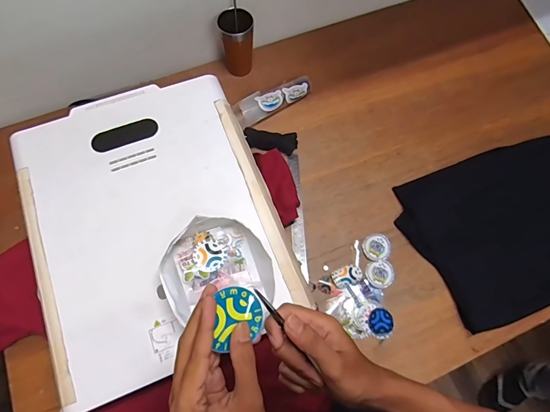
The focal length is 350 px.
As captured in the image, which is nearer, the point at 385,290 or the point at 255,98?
the point at 385,290

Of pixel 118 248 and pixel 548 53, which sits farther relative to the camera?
pixel 548 53

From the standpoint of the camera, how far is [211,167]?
0.637m

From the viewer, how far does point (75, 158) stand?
2.090ft

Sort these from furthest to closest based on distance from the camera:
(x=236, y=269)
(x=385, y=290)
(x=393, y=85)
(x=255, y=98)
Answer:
1. (x=393, y=85)
2. (x=255, y=98)
3. (x=385, y=290)
4. (x=236, y=269)

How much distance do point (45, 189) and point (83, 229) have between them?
4.03 inches

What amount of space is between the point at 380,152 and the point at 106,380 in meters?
0.731

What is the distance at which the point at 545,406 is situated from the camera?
1353mm

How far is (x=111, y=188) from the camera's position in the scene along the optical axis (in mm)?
627

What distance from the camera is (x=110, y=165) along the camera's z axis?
2.103 ft

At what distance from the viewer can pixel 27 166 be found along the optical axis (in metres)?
0.630

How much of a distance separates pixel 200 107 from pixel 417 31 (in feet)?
2.362

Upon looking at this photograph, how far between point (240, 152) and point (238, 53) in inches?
13.54

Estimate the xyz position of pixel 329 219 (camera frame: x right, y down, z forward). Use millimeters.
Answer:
(123, 30, 792)

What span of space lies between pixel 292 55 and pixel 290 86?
0.145 m

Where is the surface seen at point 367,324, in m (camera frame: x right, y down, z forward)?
(0.188, 0.241, 0.715)

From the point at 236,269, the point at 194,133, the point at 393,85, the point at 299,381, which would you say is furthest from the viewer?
the point at 393,85

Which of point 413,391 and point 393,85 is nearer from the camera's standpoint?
point 413,391

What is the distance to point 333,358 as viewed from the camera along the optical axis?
327 millimetres

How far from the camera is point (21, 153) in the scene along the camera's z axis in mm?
637

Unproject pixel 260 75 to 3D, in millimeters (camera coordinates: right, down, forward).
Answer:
(-39, -353, 951)

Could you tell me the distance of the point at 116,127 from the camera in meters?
0.663

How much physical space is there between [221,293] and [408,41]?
3.204 feet
